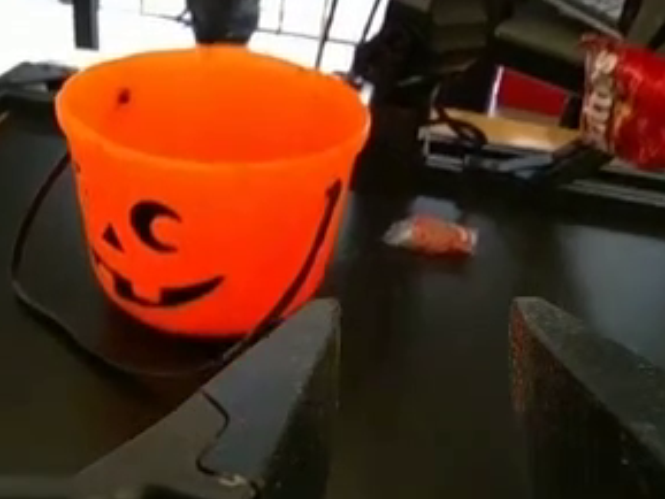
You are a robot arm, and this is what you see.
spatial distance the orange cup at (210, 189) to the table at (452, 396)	0.192 metres
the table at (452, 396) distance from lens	0.446 metres
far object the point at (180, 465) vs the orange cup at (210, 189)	the orange cup at (210, 189)
